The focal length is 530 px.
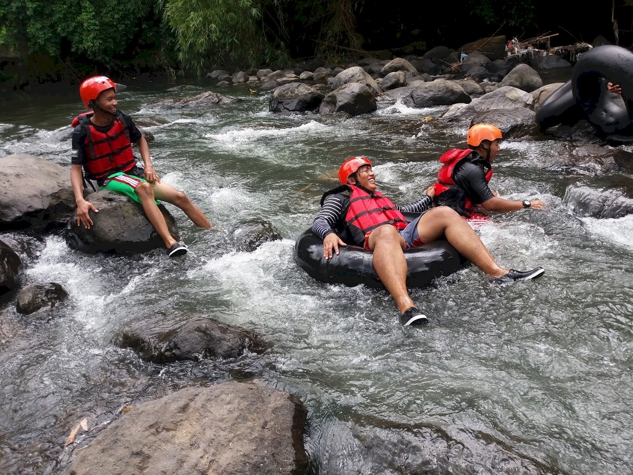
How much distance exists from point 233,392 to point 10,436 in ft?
4.39

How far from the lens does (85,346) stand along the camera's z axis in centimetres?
384

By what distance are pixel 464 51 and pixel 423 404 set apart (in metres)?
17.8

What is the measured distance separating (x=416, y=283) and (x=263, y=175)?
4.25 m

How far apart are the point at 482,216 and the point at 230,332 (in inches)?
120

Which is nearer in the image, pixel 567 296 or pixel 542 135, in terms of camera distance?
pixel 567 296

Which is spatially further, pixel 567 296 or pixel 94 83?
pixel 94 83

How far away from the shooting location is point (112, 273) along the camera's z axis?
4953mm

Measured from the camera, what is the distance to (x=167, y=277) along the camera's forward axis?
15.8 feet

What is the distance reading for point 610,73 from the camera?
23.8ft

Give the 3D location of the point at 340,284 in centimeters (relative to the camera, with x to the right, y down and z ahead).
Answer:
(20, 38, 432)

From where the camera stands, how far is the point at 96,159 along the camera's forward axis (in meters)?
5.41

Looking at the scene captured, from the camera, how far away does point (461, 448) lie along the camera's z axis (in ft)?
8.54

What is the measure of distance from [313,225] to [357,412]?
6.21ft

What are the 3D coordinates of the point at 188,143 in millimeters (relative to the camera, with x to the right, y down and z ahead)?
(-2432, -1786, 10016)

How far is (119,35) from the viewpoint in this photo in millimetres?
21797

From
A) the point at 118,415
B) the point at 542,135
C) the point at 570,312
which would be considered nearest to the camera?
the point at 118,415

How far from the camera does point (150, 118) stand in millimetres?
12461

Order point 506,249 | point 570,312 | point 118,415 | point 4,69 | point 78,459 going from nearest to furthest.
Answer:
point 78,459 → point 118,415 → point 570,312 → point 506,249 → point 4,69

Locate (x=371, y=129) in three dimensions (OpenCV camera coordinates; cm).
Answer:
(105, -208, 1011)

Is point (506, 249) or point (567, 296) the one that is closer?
point (567, 296)

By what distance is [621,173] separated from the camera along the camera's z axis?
6.52 metres

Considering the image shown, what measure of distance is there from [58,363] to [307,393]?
179 cm
